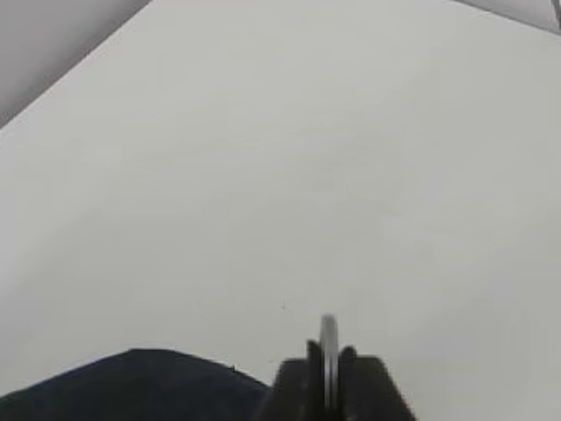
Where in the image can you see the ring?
(330, 336)

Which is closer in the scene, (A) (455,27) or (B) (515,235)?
(B) (515,235)

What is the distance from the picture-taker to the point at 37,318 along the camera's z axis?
53.3cm

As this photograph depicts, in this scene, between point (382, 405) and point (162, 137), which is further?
point (162, 137)

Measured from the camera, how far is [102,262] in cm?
53.7

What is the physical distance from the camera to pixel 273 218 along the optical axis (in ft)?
1.557

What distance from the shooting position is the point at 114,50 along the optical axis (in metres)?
0.741

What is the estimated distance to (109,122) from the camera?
658mm

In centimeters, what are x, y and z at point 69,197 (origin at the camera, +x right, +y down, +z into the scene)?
(-15.4, -0.9, 61.3)

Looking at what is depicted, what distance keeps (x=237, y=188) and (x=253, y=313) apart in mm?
106

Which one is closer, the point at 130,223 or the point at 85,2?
the point at 130,223

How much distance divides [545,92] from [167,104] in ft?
0.994

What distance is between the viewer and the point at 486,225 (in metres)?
0.386

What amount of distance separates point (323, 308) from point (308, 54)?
0.742ft

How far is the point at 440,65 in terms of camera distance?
1.593 feet

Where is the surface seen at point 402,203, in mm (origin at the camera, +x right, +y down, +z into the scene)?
(64, -4, 427)

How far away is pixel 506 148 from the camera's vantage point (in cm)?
41.3

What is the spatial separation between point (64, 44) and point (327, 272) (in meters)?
0.433
